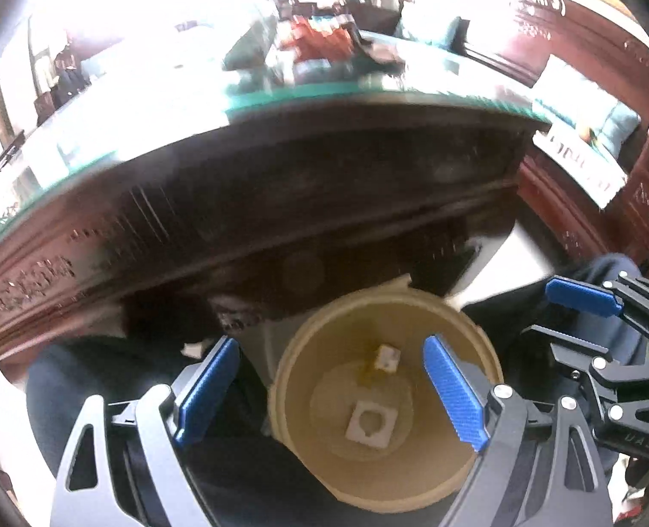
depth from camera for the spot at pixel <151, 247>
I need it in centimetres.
19.7cm
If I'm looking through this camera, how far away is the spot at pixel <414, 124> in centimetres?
18.4cm
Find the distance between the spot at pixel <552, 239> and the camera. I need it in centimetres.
58.4cm
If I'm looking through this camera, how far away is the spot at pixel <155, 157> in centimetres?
12.6cm
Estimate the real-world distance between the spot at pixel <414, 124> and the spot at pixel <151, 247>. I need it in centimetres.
24.6cm
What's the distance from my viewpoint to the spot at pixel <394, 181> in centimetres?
25.2cm
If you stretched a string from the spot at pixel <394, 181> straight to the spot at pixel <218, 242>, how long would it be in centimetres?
18.0cm
